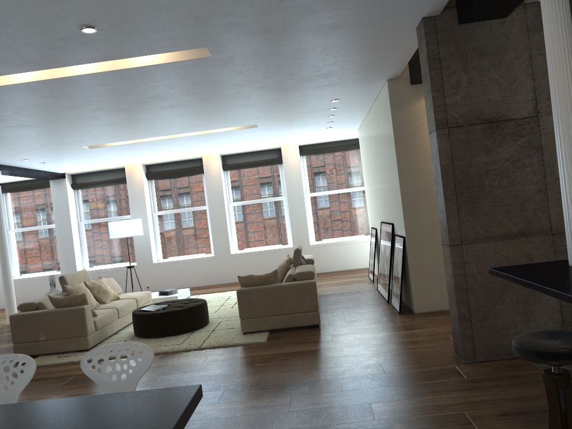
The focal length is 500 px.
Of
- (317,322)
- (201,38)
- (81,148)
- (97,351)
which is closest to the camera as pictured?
(97,351)

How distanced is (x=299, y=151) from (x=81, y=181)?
528cm

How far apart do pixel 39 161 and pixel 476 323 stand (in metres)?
8.34

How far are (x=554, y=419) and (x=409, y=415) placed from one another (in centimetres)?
109

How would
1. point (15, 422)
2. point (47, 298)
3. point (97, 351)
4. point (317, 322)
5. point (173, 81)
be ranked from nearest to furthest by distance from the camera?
1. point (15, 422)
2. point (97, 351)
3. point (173, 81)
4. point (317, 322)
5. point (47, 298)

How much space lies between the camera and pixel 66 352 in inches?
252

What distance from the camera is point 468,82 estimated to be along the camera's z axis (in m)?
4.23

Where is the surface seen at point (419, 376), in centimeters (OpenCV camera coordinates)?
(111, 134, 409)

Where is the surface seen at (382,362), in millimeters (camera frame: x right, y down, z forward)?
(893, 1361, 4562)

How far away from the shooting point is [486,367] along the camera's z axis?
13.5 ft

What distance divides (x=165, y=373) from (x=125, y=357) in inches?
42.6

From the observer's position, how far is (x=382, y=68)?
572 cm

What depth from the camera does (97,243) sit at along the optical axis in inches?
471

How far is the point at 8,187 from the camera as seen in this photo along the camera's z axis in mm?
11993

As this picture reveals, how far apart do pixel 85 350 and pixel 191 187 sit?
6.05 meters

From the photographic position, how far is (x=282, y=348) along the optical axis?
5.42 m

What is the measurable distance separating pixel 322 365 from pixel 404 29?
3.20 m

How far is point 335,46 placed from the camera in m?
4.75

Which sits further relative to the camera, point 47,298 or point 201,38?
point 47,298

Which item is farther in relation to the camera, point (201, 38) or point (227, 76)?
point (227, 76)

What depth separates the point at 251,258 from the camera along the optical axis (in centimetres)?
1144

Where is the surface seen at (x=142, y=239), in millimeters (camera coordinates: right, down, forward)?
(-3358, 580, 11563)

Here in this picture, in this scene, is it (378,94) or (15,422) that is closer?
(15,422)
